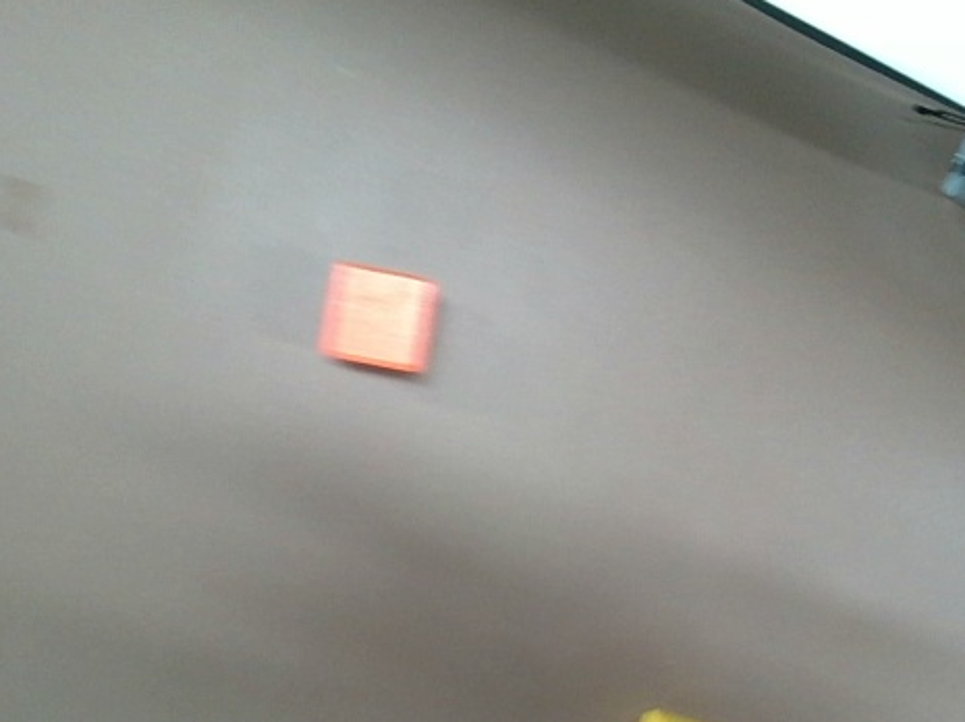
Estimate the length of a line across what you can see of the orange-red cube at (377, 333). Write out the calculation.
Physical size ≈ 5.2 cm
Edge pixels: (371, 369), (389, 271)
Size in pixels = √((389 - 371)² + (369 - 271)²) = 100 px
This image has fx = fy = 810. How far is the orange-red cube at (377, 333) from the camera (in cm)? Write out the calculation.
Distance from the camera = focal length × physical size / size in pixels = 810 × 5.2 / 100 = 42.1 cm
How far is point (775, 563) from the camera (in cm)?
51.0
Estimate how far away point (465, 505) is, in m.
0.486
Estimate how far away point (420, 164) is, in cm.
45.9
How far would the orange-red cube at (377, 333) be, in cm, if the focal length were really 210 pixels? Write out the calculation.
Distance from the camera = focal length × physical size / size in pixels = 210 × 5.2 / 100 = 10.9 cm
